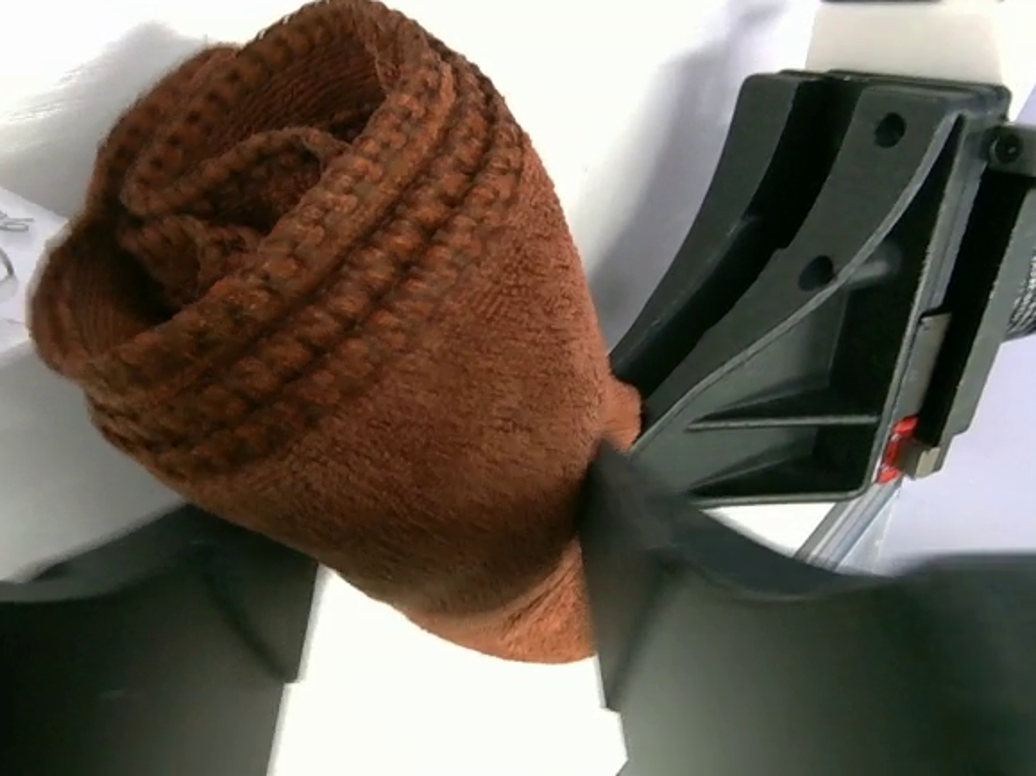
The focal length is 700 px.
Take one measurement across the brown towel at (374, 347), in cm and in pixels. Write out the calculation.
Physical size ≈ 6.4 cm
Opposite edges: (272, 536), (506, 106)
Size in the image = √((506 − 272)² + (536 − 106)²) = 490 px
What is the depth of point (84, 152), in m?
0.104
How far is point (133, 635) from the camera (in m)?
0.062
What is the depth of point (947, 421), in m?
0.176
